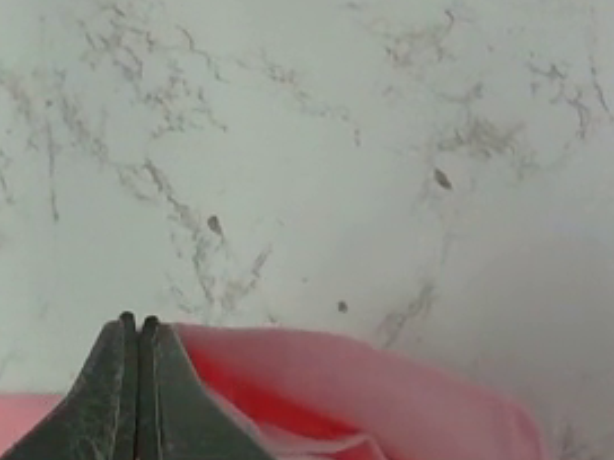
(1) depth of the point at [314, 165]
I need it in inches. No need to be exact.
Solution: approx. 19 inches
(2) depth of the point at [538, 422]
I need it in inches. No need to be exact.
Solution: approx. 16 inches
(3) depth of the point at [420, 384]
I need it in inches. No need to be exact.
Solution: approx. 17 inches
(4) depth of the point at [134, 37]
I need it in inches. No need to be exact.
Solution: approx. 23 inches
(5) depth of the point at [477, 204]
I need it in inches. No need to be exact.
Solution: approx. 17 inches
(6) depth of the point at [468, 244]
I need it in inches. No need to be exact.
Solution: approx. 17 inches
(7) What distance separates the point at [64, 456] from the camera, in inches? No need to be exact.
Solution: approx. 3 inches
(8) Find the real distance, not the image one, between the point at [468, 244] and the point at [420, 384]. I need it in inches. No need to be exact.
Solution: approx. 3 inches
